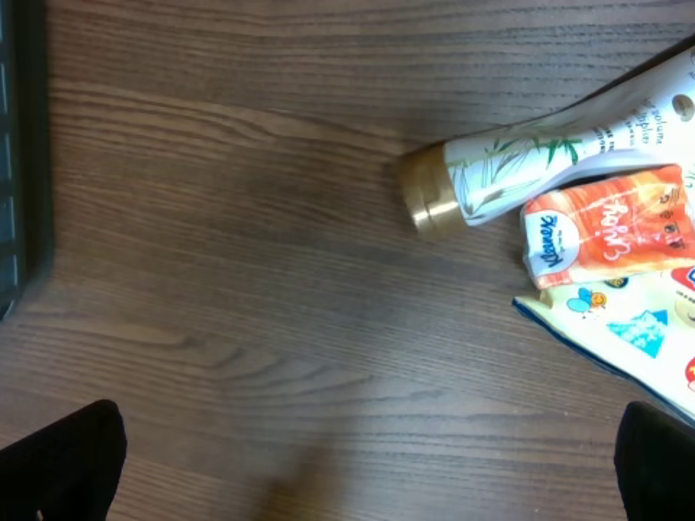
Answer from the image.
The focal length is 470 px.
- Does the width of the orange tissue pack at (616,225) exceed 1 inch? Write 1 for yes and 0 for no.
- 1
